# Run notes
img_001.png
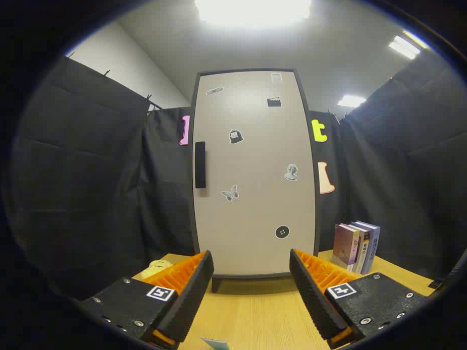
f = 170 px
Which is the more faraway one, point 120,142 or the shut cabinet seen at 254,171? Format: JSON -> {"result": "point 120,142"}
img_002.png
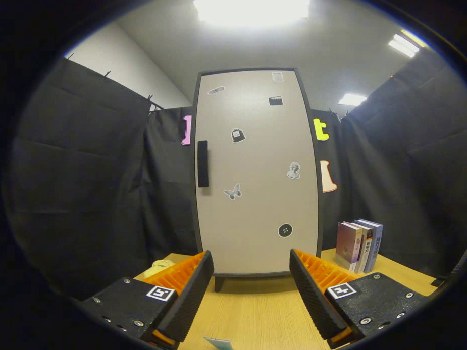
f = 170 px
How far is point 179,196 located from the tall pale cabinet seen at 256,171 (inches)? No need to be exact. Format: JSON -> {"result_in": 33}
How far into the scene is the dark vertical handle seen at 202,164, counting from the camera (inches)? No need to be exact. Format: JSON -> {"result_in": 17}
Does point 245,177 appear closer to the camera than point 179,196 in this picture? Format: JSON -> {"result": true}
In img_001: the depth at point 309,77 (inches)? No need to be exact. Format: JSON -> {"result_in": 88}
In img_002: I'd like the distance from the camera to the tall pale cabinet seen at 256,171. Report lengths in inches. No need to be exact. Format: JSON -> {"result_in": 17}
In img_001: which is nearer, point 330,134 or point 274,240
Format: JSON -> {"result": "point 274,240"}
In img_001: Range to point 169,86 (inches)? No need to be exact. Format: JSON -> {"result_in": 93}
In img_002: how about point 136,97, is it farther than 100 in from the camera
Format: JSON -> {"result": false}
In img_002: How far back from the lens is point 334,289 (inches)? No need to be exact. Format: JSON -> {"result_in": 2}
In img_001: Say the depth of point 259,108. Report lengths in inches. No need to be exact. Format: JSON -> {"result_in": 18}
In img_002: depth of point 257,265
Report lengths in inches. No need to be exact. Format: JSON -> {"result_in": 16}
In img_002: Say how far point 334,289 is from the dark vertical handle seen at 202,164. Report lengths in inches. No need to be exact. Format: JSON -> {"result_in": 17}
